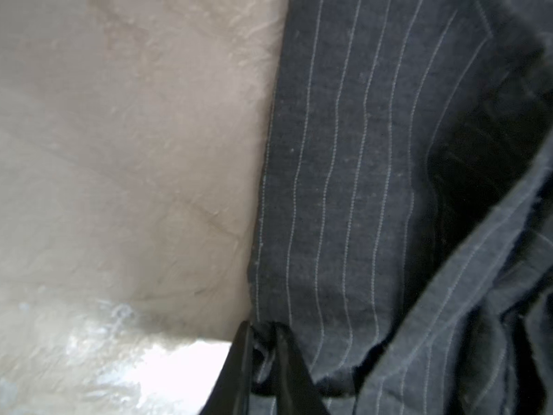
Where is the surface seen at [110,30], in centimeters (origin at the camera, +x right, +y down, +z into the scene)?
(-5.3, -5.3, 7.0)

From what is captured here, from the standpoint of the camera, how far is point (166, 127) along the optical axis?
0.079 m

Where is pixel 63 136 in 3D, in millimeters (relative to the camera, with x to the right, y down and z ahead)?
(-70, -22, 71)

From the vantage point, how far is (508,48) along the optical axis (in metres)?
0.086

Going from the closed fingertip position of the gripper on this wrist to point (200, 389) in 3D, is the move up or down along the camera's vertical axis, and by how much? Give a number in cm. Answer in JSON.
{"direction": "down", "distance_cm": 2.5}

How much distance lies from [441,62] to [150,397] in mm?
167

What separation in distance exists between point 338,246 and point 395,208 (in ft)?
0.085

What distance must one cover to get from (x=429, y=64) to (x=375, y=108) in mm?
24

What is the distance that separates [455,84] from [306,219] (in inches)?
2.84

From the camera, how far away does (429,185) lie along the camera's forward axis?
94 millimetres

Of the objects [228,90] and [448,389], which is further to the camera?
[448,389]

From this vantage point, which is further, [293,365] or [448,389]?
[448,389]

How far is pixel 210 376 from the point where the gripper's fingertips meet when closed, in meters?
0.030

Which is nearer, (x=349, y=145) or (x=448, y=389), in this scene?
(x=349, y=145)

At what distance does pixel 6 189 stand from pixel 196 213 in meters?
0.060

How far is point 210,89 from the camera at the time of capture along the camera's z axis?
8.0 cm

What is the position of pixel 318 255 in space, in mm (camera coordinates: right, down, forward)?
(16, 18, 95)

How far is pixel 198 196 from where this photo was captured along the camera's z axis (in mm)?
86

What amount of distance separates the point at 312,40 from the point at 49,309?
5.09 inches

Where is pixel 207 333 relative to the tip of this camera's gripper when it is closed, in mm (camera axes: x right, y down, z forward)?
(-23, 1, 1)

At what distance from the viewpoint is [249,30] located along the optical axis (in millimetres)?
80

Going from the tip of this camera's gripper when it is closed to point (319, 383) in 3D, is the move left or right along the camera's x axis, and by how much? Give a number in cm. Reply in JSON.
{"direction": "right", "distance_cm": 2.4}

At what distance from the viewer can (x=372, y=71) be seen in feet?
0.276

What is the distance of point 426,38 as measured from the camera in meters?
0.085

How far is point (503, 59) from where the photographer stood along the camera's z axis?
0.285 ft
